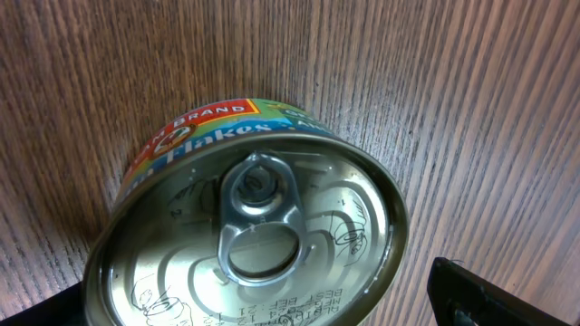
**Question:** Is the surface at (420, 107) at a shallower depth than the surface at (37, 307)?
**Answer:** No.

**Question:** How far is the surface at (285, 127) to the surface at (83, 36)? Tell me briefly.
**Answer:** I'd say 2.0 inches.

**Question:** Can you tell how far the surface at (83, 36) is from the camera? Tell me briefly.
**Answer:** Somewhere near 2.6 inches.

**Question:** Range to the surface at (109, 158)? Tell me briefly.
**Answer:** Depth: 3.1 inches.

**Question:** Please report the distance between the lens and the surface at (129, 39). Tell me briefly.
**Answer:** It's roughly 2.7 inches from the lens.

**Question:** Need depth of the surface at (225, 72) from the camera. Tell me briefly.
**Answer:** Its depth is about 3.1 inches.

